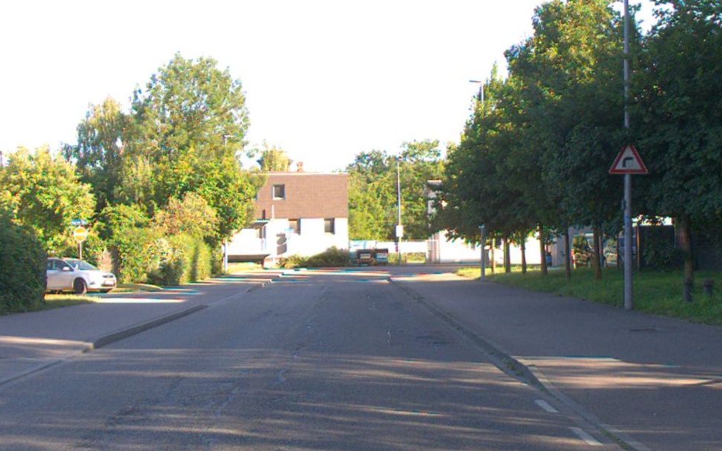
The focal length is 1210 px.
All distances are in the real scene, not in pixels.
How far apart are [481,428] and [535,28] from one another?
29098mm

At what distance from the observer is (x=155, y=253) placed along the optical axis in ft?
181

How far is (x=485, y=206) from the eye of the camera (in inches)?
1811

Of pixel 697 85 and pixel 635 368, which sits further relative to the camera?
pixel 697 85

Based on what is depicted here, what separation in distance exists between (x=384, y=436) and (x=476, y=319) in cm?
1377

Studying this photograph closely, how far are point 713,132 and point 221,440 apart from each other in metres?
18.4

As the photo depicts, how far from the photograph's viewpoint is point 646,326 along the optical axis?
19.6 metres

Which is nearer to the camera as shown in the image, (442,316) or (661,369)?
(661,369)

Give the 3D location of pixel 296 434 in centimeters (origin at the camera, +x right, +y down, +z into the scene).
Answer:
(-50, 155, 936)

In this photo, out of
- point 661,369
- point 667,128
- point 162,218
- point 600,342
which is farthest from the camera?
point 162,218

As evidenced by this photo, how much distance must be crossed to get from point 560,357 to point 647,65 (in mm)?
13111

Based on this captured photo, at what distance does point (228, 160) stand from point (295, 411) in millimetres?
61148

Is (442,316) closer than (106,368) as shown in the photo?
No

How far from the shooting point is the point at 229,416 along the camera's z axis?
408 inches

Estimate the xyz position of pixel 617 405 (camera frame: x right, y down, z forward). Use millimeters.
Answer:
(2432, 1619, 11362)

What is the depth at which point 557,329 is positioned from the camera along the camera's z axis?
1983 cm

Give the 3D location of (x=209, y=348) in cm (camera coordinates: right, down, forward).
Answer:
(-220, 170, 1767)

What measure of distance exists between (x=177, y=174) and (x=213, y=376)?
57400 mm

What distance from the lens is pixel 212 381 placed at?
43.3ft

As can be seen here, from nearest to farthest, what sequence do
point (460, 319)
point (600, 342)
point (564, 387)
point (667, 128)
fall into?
point (564, 387) → point (600, 342) → point (460, 319) → point (667, 128)

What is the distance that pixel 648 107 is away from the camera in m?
26.7

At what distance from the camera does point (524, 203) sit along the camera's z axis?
44.1 meters

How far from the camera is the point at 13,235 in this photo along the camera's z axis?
30782 millimetres
